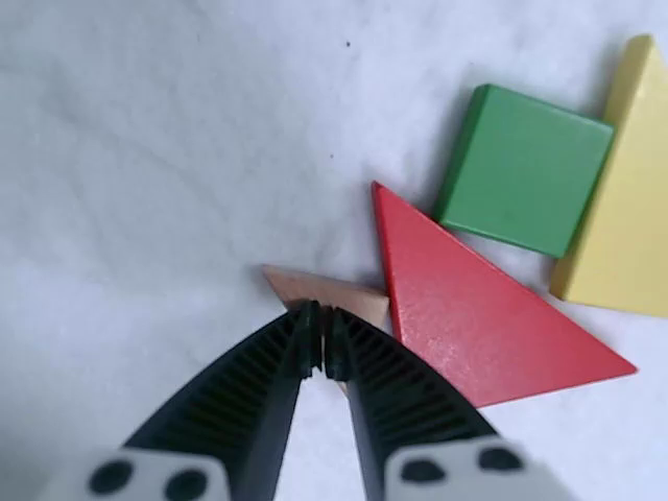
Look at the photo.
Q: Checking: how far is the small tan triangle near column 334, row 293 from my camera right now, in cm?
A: 12.3 cm
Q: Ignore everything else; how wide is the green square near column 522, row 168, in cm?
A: 3.5 cm
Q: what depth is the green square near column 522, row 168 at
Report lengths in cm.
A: 11.4 cm
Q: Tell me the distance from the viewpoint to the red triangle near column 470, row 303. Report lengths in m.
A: 0.125 m
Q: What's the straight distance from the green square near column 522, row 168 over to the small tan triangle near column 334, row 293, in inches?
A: 2.2 in
